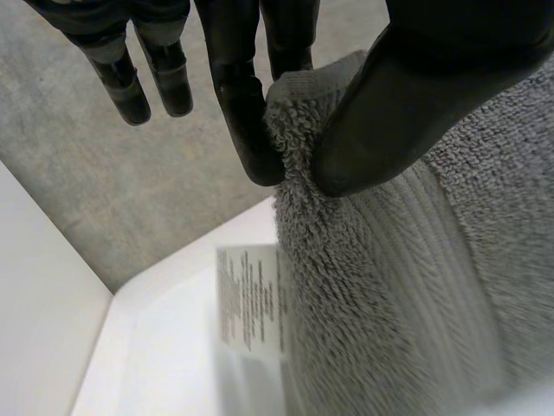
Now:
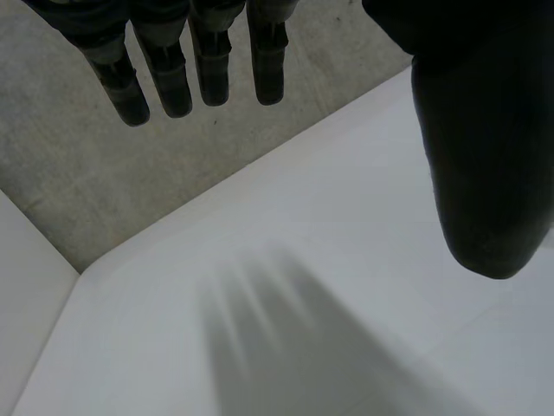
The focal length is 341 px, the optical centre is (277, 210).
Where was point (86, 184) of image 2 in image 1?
[124, 205]
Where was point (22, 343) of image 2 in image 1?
[65, 374]
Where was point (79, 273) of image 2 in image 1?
[112, 293]
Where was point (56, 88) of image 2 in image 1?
[100, 112]
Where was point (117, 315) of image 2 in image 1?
[159, 350]
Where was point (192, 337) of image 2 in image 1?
[247, 391]
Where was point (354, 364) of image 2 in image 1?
out of view
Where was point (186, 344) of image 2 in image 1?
[241, 399]
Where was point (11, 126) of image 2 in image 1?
[55, 148]
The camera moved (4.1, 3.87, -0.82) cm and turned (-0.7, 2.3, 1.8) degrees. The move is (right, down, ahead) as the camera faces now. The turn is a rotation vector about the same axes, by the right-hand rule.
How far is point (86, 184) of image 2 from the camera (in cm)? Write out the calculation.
Match in image 1: (124, 205)
Lens distortion: small
With the camera's turn undone = (124, 205) rotated by (0.7, -2.3, -1.8) degrees = (107, 206)
Disparity in y = 206 - 184 = 22 px
Pixels from centre = 206 - 210 = -4 px
Depth = (focal length × move down - pixels from centre × move ahead) / disparity = (341 × 3.87 - (-4) × (-0.82)) / 22 = (1319.67 - 3.28) / 22 = 1316.39 / 22 = 59.8 cm
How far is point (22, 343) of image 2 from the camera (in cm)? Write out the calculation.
Match in image 1: (65, 374)
Lens distortion: small
With the camera's turn undone = (65, 374) rotated by (0.7, -2.3, -1.8) degrees = (52, 380)
Disparity in y = 380 - 343 = 37 px
Pixels from centre = 380 - 210 = 170 px
Depth = (focal length × move down - pixels from centre × move ahead) / disparity = (341 × 3.87 - 170 × (-0.82)) / 37 = (1319.67 - (-139.4)) / 37 = 1459.07 / 37 = 39.4 cm
